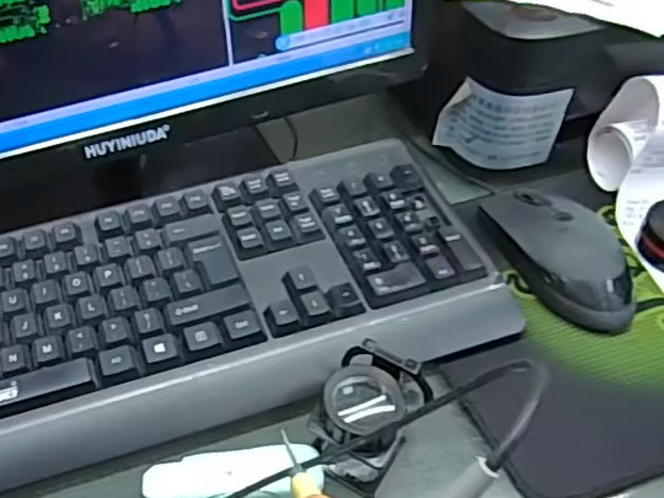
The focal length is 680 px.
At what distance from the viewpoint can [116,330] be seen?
1.207 feet

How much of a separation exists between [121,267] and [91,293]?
0.025 metres

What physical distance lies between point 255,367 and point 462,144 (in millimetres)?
242

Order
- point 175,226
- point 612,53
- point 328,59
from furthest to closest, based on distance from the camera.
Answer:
1. point 612,53
2. point 328,59
3. point 175,226

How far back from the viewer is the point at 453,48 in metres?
0.483

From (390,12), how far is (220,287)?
0.707ft

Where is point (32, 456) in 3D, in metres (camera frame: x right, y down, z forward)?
(-0.153, 0.107, 0.330)

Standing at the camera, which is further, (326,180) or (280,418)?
(326,180)

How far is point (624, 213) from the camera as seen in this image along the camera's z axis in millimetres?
505

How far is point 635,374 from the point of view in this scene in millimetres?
420

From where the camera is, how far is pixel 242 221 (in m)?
0.427

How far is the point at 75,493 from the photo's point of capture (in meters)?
0.331

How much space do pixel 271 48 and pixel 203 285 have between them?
0.161m

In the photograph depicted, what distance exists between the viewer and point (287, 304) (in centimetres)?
39.4

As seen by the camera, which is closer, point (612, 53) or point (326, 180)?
point (326, 180)

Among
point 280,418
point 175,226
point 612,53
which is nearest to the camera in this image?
point 280,418

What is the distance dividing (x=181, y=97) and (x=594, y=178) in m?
0.301

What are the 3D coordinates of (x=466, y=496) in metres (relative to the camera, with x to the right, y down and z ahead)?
(0.032, 0.062, 0.183)

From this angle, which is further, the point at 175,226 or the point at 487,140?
the point at 487,140

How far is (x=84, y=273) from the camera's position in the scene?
389 mm

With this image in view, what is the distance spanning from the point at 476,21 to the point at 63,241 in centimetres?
30.0

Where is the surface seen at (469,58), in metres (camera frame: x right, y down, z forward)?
(0.088, -0.127, 0.481)

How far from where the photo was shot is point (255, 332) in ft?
1.254
